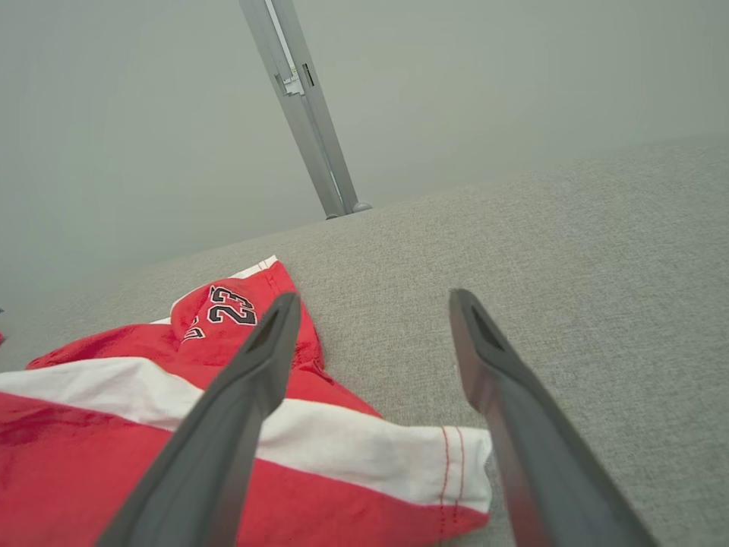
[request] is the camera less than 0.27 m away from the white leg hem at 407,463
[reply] yes
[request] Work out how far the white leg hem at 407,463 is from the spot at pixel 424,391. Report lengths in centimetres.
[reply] 6.7 cm
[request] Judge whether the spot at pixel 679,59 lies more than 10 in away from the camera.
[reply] yes
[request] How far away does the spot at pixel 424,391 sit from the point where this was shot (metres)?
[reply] 0.201 m
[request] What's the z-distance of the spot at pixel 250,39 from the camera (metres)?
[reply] 0.583 m
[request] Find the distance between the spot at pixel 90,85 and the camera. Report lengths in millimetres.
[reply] 632 mm
